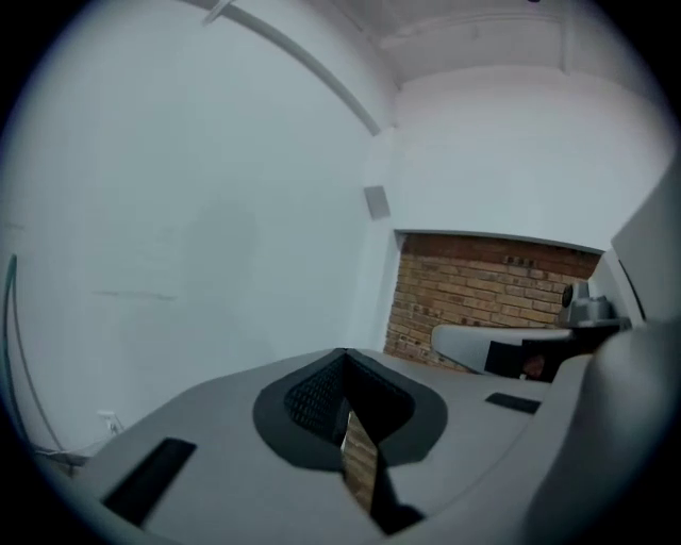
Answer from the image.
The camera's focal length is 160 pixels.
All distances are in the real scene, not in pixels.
1. I'm wondering how far point column 277, row 250 is from point column 217, row 201.
27.6 cm
2. how far away is point column 217, row 201 from the camera in this shot
41.5 cm
3. What's the depth of point column 304, row 288 in this frame?
73.1 cm
4. Out of point column 329, row 295 and point column 245, row 280, which one is the farther away?
point column 329, row 295
5. i need the depth for point column 412, row 152
94.5 cm
6. how far is point column 329, row 295 from point column 368, row 290 in real life
28.2 cm
7. Which is nearer to us in this shot, point column 368, row 290 or point column 277, row 250?
point column 277, row 250
